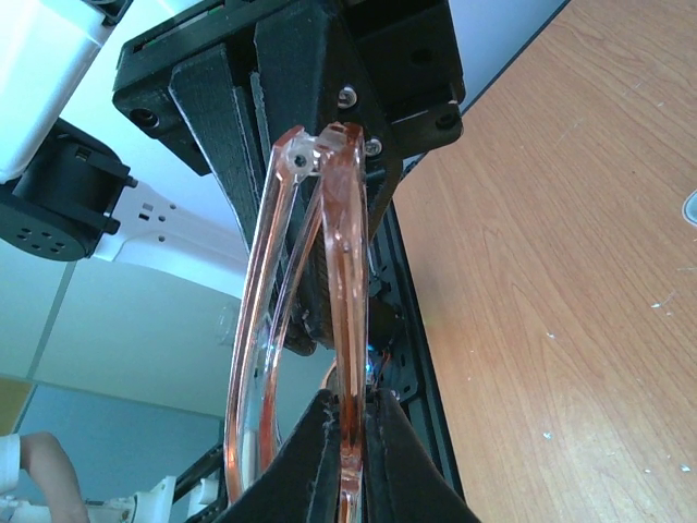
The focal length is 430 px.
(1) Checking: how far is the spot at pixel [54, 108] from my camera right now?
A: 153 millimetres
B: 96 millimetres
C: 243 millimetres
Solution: C
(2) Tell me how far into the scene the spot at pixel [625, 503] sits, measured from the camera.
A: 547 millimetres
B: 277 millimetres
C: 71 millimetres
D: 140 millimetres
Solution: B
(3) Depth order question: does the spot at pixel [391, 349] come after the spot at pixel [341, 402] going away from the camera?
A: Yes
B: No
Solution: A
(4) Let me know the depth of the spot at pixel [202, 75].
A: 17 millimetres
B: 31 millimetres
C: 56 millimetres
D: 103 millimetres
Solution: D
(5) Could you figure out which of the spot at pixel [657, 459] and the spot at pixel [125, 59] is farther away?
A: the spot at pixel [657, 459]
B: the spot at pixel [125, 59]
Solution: A
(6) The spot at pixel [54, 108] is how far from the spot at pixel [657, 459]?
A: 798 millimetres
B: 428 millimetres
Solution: B
